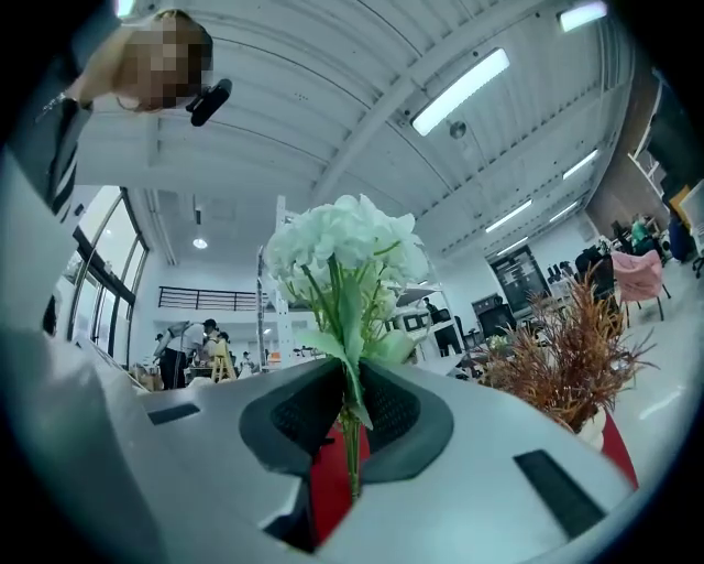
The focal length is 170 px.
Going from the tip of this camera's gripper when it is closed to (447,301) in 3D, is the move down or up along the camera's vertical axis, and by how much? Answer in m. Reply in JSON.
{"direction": "down", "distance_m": 0.228}

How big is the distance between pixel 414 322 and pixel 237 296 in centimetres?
638.4

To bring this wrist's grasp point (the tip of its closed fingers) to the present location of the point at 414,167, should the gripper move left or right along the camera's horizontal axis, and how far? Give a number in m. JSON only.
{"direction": "right", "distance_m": 0.788}

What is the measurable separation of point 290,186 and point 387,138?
1.233 metres

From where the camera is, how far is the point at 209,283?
4.868 metres

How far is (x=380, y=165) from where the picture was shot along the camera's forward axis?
5.789ft

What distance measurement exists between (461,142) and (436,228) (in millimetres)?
1843

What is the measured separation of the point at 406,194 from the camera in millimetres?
2270

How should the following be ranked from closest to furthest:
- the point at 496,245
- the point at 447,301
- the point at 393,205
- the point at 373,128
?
1. the point at 373,128
2. the point at 447,301
3. the point at 393,205
4. the point at 496,245

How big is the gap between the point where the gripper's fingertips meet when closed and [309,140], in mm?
1933

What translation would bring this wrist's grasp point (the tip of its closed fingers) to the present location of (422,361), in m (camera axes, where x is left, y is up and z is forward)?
(-0.906, -1.032, 1.832)

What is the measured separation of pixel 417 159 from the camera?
5.697 ft

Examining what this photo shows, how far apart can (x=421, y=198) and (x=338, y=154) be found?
1535mm

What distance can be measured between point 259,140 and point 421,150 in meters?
1.790

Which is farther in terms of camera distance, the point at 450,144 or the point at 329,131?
the point at 450,144

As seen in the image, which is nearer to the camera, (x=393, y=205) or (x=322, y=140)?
(x=322, y=140)

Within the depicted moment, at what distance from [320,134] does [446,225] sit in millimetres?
2927

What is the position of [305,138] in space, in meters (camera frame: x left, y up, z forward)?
(0.475, 1.373, 1.310)

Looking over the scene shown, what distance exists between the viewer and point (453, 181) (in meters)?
2.120

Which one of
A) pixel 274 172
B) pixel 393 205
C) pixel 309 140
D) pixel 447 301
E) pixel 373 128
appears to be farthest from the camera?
pixel 393 205

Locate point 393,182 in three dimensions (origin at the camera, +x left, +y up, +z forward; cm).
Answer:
(-53.0, 129.2, 202.3)

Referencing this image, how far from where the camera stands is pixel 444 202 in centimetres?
245.5

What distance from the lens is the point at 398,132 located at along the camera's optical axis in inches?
55.04

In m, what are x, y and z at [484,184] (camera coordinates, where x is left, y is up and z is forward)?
(-2.136, 1.534, 2.085)

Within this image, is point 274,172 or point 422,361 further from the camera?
point 422,361

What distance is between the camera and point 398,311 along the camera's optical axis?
141.6cm

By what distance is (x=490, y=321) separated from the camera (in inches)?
73.62
